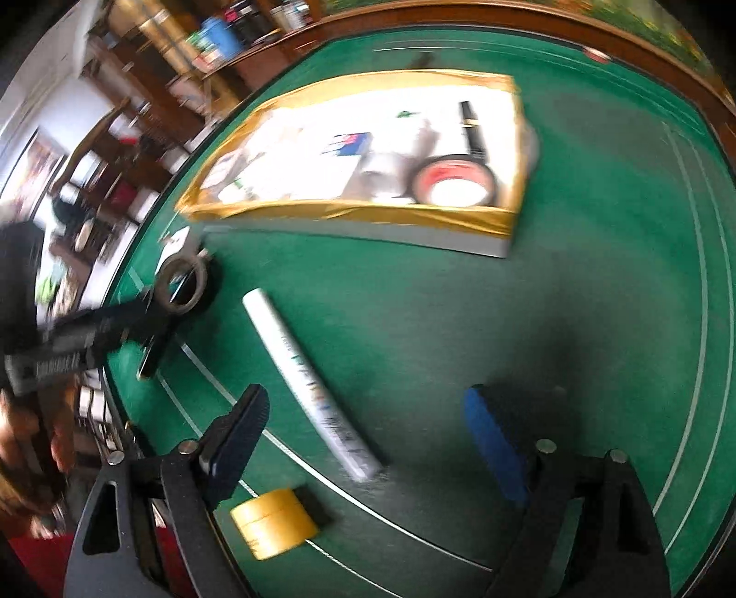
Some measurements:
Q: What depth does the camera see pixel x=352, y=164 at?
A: 6.7 inches
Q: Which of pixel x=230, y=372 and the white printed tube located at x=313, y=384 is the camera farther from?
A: pixel x=230, y=372
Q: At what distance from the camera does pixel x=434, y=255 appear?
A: 6.6 inches
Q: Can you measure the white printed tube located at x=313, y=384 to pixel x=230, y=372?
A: 3.1 inches
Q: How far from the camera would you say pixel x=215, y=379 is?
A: 7.5 inches
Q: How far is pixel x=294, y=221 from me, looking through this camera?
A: 7.9 inches
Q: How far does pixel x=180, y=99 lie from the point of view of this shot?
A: 86.4 inches
